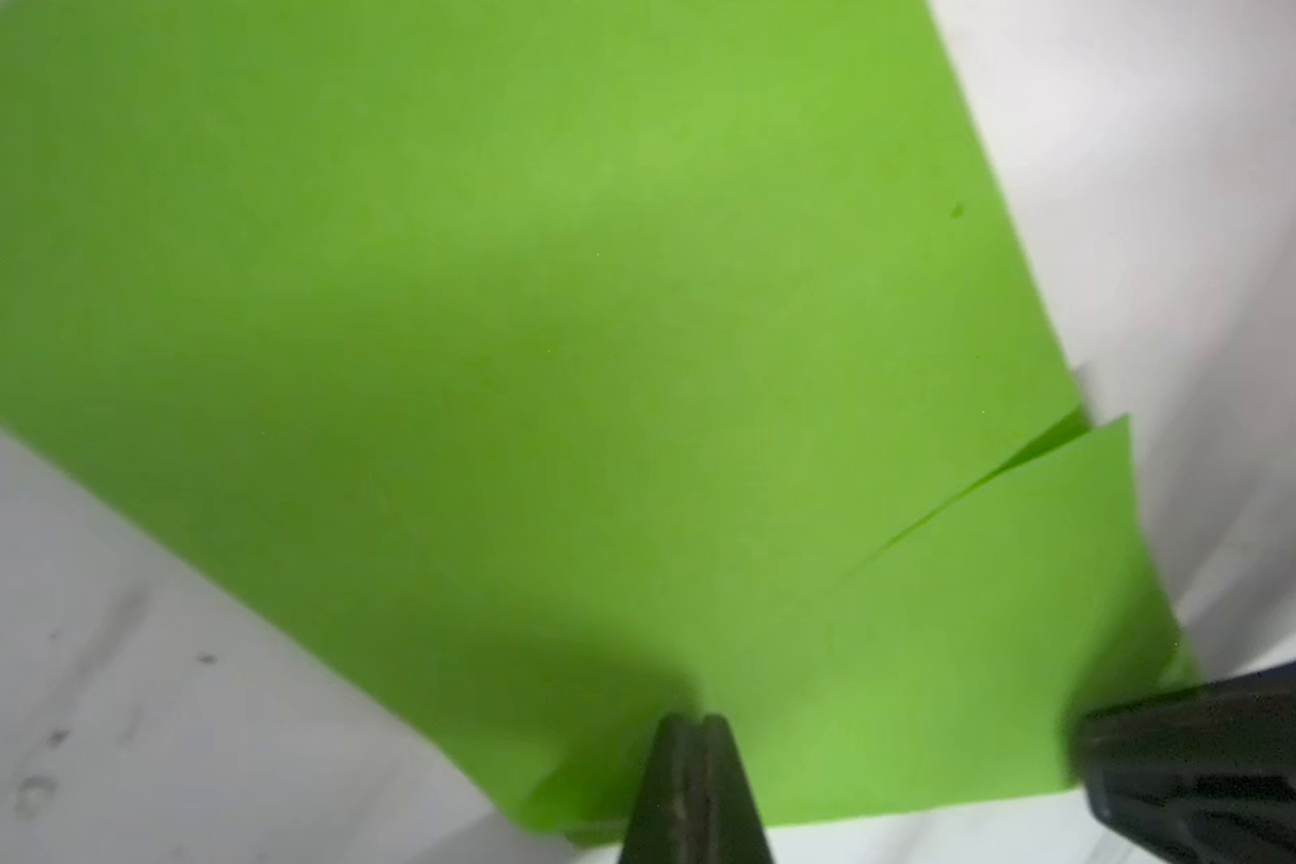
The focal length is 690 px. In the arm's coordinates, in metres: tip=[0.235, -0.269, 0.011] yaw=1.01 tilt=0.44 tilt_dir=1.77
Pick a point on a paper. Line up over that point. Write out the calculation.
Paper: at (467, 250)
Going straight down, the gripper lands at: (677, 745)
Gap right in the image ≈ -0.025 m
Gap up in the image ≈ 0.066 m
Image right, in the arm's axes = (cos(yaw), sin(yaw)) = (cos(1.01), sin(1.01)) = (0.532, 0.847)
Image up, in the arm's axes = (-sin(yaw), cos(yaw)) = (-0.847, 0.532)
Move = gap right × image right + gap up × image up = -0.025 × (0.532, 0.847) + 0.066 × (-0.847, 0.532) = (-0.069, 0.014) m
Target = tip + move = (0.235, -0.269) + (-0.069, 0.014) = (0.166, -0.255) m
Length of the move = √((-0.069)² + 0.014²) = 0.070 m
Already lined up (within 0.02 m)? 0.070 ≥ 0.02, so no
